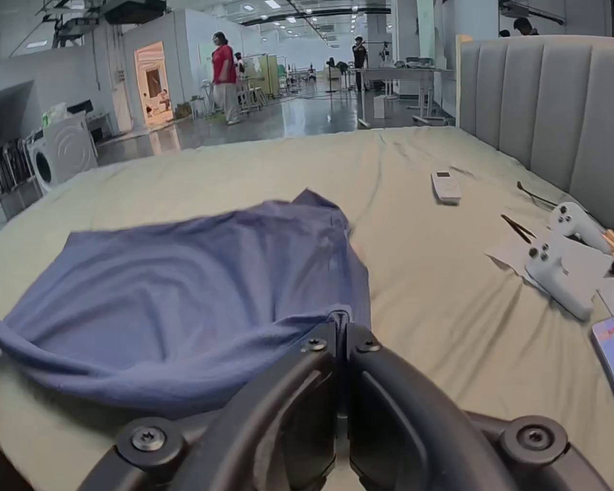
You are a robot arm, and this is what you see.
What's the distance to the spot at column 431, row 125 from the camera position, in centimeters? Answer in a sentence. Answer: From where the picture was taken, the spot at column 431, row 125 is about 288.3 cm away.
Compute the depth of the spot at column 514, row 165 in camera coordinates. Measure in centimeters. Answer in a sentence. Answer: The spot at column 514, row 165 appears at a camera distance of 53.4 cm.
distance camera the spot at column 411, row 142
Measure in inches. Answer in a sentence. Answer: The range from the camera to the spot at column 411, row 142 is 30.7 in.
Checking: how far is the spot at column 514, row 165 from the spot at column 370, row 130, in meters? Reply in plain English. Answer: Straight-line distance, the spot at column 514, row 165 to the spot at column 370, row 130: 0.558 m.
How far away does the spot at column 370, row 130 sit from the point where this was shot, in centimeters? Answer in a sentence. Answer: The z-distance from the camera to the spot at column 370, row 130 is 94.6 cm.
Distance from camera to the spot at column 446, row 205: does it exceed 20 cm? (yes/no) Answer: yes
